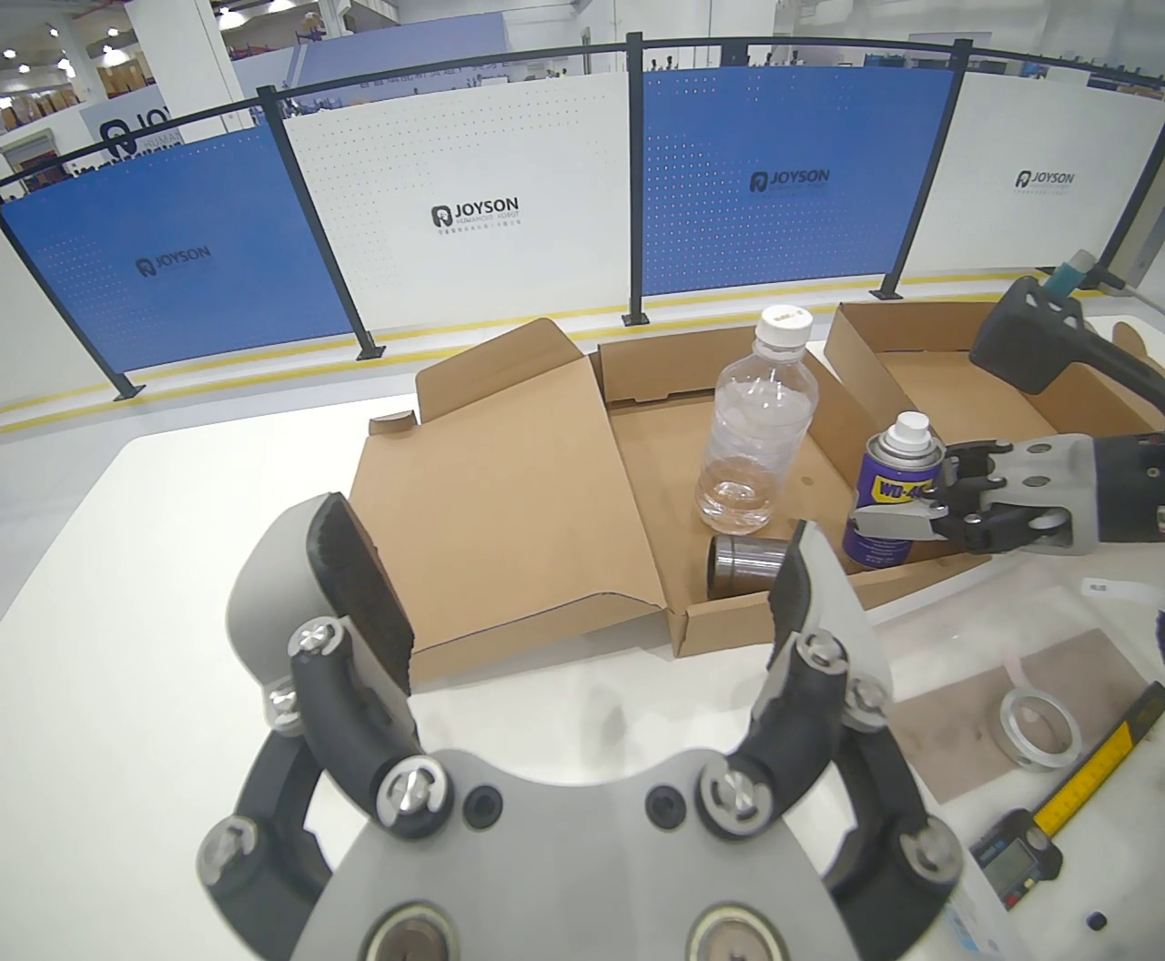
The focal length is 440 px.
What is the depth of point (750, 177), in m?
1.907
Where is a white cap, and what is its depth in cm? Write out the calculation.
Location: (785, 329)
Opposite edges: (758, 322), (810, 330)
Apparent span = √((810 − 758)² + (330 − 322)²) = 53 px
True span ≈ 2.9 cm
Distance from the camera = focal length × true span / apparent span = 440 × 2.9 / 53 = 24.1 cm
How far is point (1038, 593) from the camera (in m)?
0.311
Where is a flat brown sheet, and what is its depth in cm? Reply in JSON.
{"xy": [1034, 672], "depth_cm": 27.4}
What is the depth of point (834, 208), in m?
2.009
